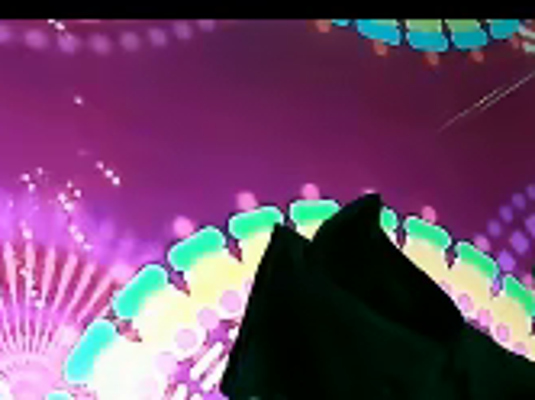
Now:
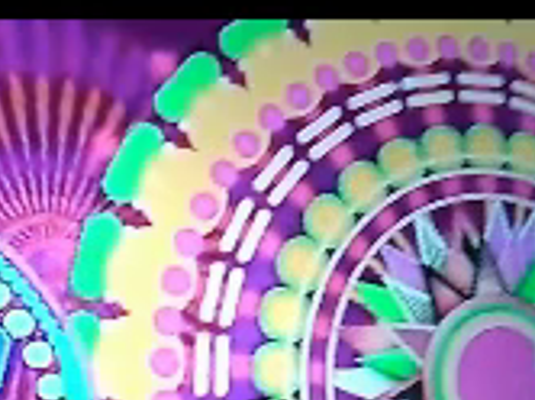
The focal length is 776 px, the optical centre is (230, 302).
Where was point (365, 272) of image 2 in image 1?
out of view
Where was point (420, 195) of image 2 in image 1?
out of view
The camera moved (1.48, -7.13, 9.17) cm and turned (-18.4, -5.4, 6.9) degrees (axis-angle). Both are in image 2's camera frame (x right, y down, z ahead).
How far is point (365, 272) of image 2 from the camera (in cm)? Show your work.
Match in image 1: out of view, so can't triangulate
Estimated depth ≈ 48.9 cm
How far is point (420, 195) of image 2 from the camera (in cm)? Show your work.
Match in image 1: out of view, so can't triangulate
Estimated depth ≈ 50.3 cm
